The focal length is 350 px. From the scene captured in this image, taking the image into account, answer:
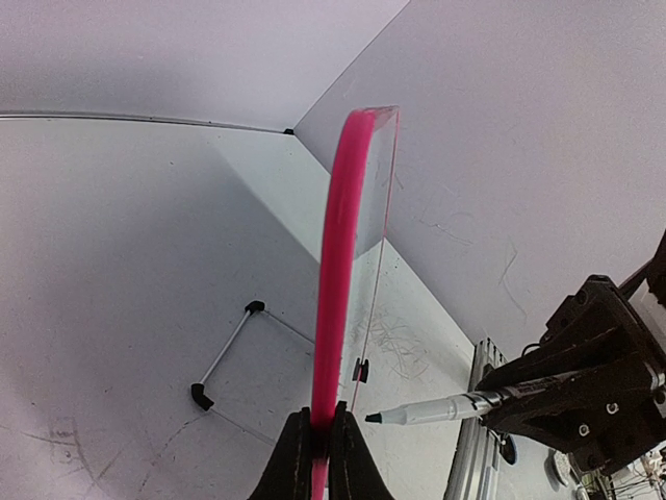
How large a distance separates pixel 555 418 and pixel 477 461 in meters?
0.447

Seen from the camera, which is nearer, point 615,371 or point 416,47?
point 615,371

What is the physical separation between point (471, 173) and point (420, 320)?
14.01 inches

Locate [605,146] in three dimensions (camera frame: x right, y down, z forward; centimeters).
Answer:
(62.8, -21.7, 59.9)

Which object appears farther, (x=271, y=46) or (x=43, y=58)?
(x=271, y=46)

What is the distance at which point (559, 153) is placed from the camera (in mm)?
657

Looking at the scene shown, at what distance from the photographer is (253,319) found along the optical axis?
0.393m

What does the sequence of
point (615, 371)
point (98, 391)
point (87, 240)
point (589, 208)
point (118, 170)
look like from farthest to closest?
point (589, 208) → point (118, 170) → point (87, 240) → point (98, 391) → point (615, 371)

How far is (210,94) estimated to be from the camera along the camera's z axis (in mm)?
607

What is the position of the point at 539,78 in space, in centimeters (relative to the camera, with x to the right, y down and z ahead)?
(48.9, -37.4, 64.3)

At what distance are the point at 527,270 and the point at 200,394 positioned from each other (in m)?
0.739

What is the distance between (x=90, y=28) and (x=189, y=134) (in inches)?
10.28

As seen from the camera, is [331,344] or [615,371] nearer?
[331,344]

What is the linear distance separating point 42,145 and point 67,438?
333 mm

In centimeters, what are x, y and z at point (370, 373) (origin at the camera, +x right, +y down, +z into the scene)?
(6.5, 17.9, 46.6)

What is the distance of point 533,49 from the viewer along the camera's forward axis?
24.90 inches

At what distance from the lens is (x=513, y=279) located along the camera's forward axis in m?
0.749

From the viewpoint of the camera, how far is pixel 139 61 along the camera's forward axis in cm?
43.5

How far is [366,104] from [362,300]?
20.47 inches

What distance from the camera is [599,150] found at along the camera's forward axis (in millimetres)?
607

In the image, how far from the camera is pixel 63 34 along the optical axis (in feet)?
1.011

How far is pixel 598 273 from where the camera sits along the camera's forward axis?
0.650m

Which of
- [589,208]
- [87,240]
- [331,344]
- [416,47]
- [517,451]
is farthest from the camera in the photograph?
[416,47]
